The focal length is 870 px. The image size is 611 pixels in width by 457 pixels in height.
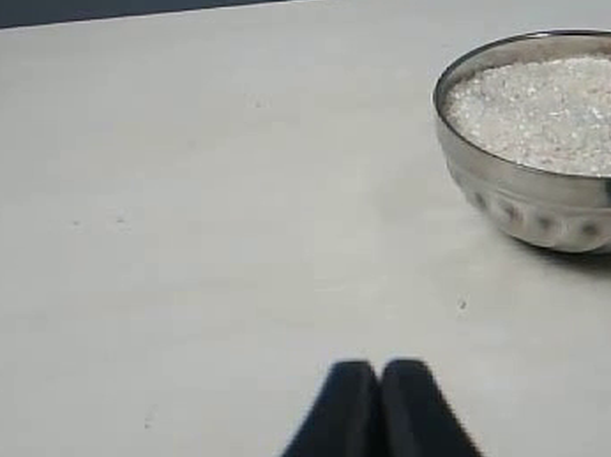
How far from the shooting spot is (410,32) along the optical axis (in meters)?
0.599

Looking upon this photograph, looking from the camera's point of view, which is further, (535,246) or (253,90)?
(253,90)

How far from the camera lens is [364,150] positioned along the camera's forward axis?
481 millimetres

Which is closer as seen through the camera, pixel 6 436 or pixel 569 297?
pixel 6 436

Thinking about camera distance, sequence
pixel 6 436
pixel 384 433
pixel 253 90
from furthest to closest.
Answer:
1. pixel 253 90
2. pixel 6 436
3. pixel 384 433

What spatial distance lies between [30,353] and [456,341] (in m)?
0.177

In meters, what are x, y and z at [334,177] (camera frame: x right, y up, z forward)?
(0.016, 0.027, 0.463)

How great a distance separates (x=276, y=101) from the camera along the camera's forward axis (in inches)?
21.09

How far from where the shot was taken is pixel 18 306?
1.319ft

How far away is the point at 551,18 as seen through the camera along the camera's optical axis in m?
0.601

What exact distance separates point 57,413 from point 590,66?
29.5cm

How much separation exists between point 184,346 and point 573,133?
18.9 cm

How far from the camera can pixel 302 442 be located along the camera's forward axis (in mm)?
94

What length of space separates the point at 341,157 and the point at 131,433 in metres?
0.201

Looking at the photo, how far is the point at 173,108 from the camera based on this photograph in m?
0.538

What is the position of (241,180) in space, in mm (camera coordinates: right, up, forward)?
(-34, 26, 468)

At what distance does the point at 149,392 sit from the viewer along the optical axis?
13.88 inches
